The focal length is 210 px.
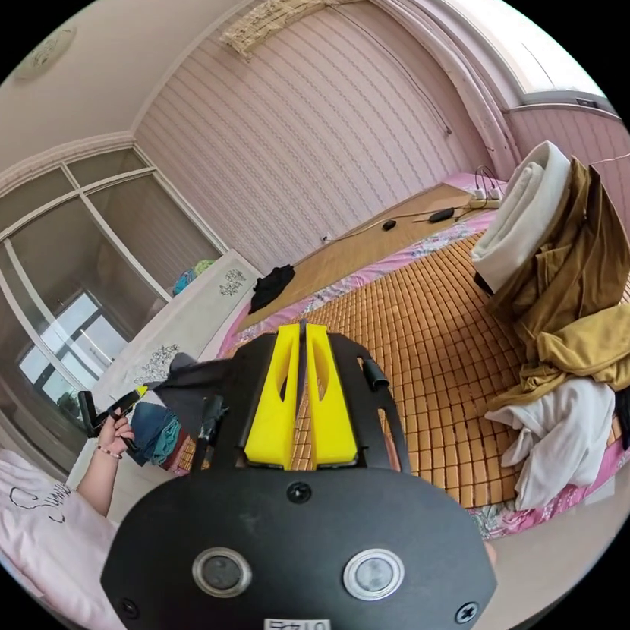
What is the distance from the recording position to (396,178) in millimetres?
1636

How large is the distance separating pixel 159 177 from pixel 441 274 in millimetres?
2804

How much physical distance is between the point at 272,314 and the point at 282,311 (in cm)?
11.5

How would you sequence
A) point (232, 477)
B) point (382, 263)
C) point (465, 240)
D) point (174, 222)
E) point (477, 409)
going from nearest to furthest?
point (232, 477) → point (477, 409) → point (465, 240) → point (382, 263) → point (174, 222)

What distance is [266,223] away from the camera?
2.068 metres

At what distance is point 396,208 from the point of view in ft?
5.435

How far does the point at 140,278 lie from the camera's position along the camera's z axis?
1.403 m

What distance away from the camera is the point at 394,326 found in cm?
71.8

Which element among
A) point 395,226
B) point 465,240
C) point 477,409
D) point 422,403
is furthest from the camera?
point 395,226

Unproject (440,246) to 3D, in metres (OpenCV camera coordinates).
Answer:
(0.589, -0.323, 0.882)

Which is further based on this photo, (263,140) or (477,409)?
(263,140)

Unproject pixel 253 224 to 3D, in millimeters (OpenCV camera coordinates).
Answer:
(-630, -967, 2087)

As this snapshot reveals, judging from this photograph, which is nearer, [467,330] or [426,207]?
[467,330]

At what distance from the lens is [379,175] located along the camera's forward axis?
1.651 meters

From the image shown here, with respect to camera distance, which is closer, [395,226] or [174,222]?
[395,226]

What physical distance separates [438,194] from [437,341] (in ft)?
4.631

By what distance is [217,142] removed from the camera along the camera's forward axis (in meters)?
1.553

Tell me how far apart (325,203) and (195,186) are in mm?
1412

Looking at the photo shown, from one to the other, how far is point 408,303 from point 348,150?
1606 millimetres

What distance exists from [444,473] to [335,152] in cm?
215.5

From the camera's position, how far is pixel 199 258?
2.233 metres

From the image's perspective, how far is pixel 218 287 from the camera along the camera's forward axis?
1.928 m

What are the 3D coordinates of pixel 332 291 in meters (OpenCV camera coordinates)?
(0.098, -0.132, 1.208)
